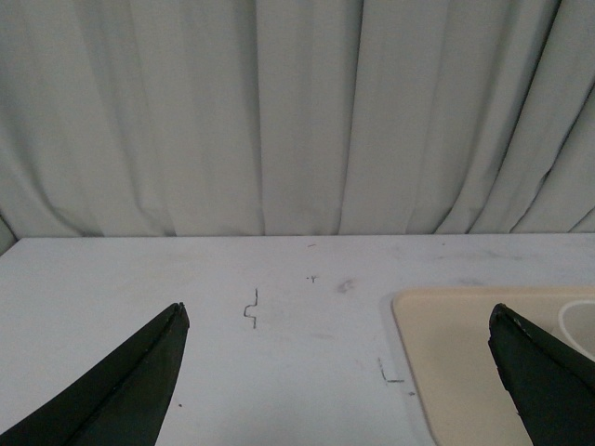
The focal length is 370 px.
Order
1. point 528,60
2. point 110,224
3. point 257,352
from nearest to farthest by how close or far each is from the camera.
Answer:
point 257,352 → point 528,60 → point 110,224

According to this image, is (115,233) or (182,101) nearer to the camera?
(182,101)

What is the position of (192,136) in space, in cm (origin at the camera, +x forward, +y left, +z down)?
(47.5, 13.4, -11.8)

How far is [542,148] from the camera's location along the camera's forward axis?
499 millimetres

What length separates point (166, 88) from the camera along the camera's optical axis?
17.18 inches

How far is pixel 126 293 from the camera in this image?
48.6 centimetres

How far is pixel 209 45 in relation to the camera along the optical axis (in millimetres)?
416

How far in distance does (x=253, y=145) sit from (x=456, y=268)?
0.336m

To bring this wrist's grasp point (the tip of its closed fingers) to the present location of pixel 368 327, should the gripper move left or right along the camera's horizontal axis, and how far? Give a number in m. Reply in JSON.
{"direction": "right", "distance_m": 0.075}

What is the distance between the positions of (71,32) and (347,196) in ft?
1.271

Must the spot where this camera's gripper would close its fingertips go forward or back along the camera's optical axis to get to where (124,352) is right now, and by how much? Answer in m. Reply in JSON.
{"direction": "back", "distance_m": 0.024}

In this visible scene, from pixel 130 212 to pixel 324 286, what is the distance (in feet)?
1.022

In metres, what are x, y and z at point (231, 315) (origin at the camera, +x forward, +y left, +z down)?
(0.450, 0.080, 0.106)

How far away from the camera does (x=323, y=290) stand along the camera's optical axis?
1.611 feet

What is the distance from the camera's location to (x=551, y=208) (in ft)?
1.880

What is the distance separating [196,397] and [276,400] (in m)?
0.077

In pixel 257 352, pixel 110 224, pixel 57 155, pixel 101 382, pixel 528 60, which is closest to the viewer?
pixel 101 382

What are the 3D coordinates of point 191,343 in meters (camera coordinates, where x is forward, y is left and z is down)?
(0.413, 0.117, 0.128)

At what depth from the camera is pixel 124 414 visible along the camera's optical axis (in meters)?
0.071

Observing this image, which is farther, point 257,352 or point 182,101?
point 182,101

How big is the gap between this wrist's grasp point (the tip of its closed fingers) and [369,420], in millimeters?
283

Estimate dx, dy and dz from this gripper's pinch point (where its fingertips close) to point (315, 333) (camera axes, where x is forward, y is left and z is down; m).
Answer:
(0.325, -0.012, 0.099)

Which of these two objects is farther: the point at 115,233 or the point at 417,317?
the point at 115,233

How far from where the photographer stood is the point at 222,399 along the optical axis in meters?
0.353

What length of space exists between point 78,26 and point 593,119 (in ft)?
2.059

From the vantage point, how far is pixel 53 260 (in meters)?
0.549

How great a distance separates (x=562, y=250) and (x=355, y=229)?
327 mm
